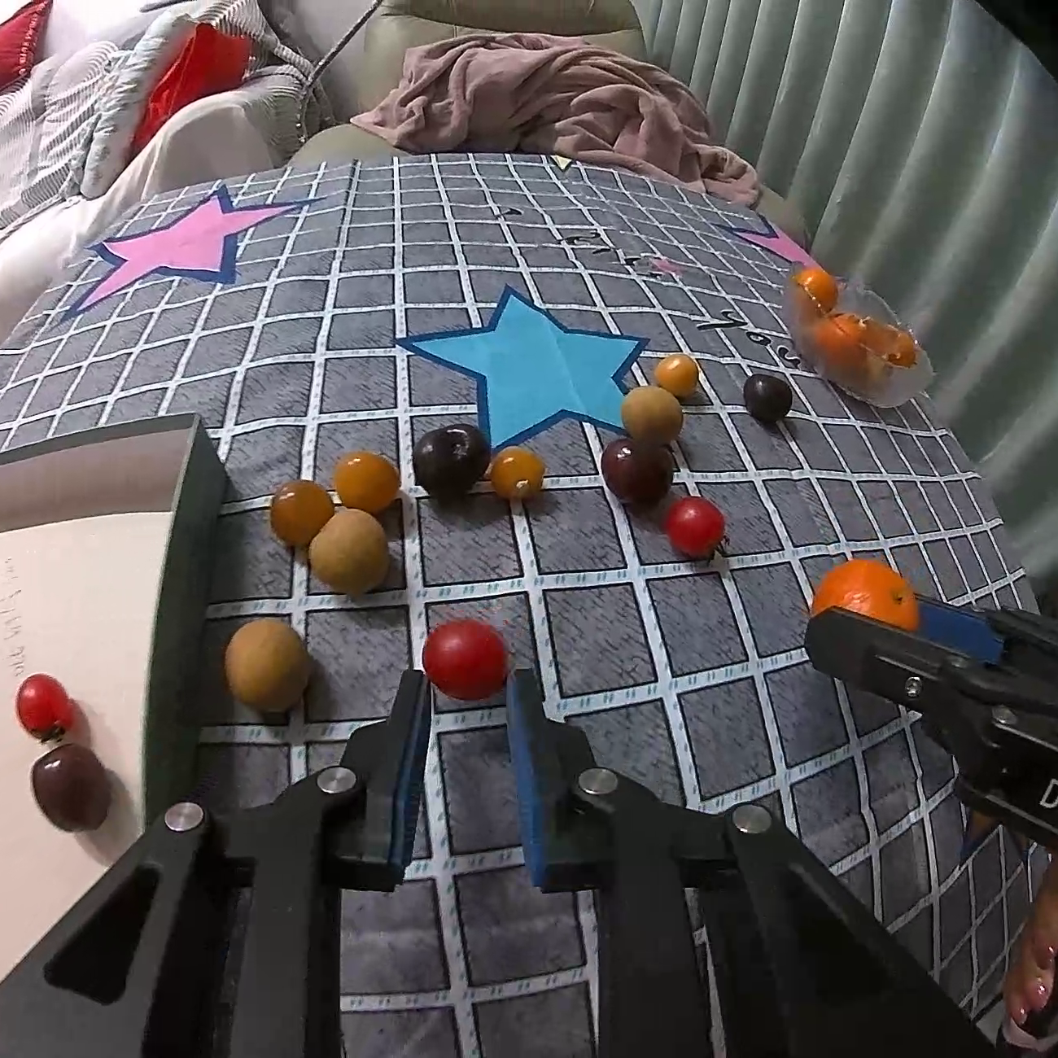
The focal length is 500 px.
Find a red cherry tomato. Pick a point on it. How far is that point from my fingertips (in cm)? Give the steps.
Where the fingertips would meet: pixel (468, 687), depth ≈ 13.1 cm
Red cherry tomato: pixel (465, 659), depth ≈ 13.0 cm
Forward = object depth - fingertip depth = 13.0 - 13.1 = -0.1 cm
Right of the fingertips ≈ -0.1 cm
Down from the fingertips ≈ -0.8 cm
Distance = sqrt(forward^2 + right^2 + down^2) = sqrt((-0.1)^2 + (-0.1)^2 + (-0.8)^2) = 0.8 cm
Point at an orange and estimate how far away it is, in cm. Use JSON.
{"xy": [863, 585], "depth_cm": 11.2}
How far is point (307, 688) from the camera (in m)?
0.15
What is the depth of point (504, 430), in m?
0.20
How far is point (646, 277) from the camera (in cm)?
29.2
